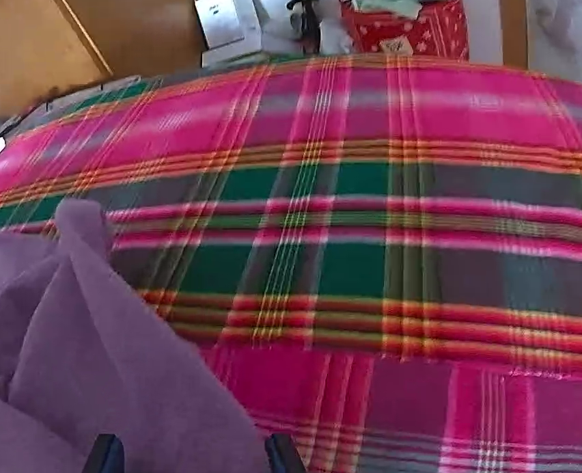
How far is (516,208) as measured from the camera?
8.98 inches

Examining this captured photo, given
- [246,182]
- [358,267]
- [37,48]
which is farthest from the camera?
[37,48]

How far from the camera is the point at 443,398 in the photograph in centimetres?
16.3

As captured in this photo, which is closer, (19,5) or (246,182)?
(246,182)

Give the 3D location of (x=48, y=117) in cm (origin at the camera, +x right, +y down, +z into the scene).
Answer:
(-34.0, -19.5, 53.0)

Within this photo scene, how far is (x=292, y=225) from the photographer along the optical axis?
25.3 centimetres

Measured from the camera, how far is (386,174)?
0.268m

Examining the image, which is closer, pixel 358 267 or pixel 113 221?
pixel 358 267

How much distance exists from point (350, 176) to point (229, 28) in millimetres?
1182

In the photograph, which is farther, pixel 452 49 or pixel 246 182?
pixel 452 49

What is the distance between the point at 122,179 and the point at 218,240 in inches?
5.43

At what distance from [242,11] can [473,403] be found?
134.0 centimetres

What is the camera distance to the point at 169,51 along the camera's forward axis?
1.203 metres

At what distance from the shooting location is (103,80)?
40.98 inches

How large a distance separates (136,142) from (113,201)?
8.7 cm

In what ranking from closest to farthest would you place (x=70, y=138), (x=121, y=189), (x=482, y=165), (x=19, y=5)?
(x=482, y=165) → (x=121, y=189) → (x=70, y=138) → (x=19, y=5)

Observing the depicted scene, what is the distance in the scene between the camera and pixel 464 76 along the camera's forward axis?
0.339 metres

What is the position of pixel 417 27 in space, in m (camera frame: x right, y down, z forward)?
(0.321, -0.504, 0.881)

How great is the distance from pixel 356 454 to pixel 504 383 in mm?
74

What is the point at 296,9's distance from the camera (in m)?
1.211

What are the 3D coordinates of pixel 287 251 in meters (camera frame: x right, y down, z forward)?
(-0.002, 0.008, 0.239)

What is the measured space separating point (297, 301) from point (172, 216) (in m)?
0.121

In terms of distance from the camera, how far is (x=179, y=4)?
1209 mm
